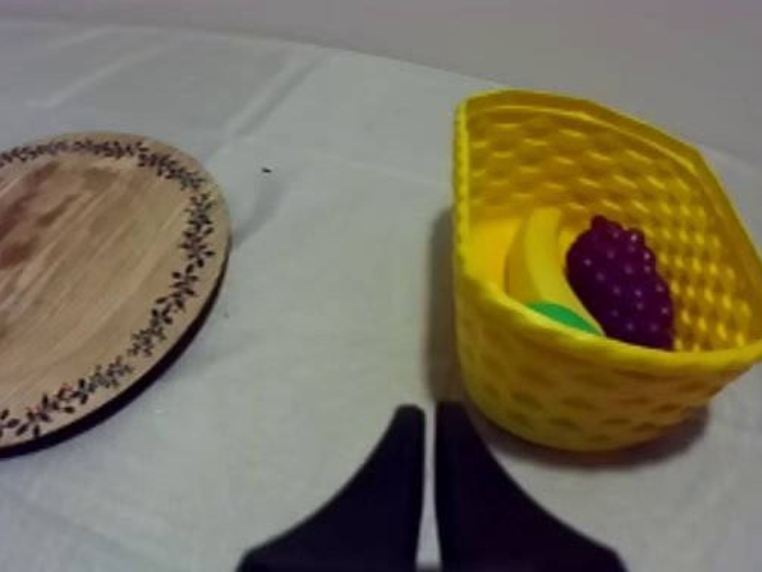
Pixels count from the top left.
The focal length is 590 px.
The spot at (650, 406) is 6.5 cm above the table.
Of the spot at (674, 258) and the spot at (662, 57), the spot at (674, 258) is lower.
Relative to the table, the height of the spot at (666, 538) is 0.0 cm.
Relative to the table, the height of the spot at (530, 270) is 3.5 cm.
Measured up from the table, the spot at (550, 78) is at 2.0 cm.
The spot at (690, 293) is 4.5 cm above the table.
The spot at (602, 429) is 3.9 cm above the table.
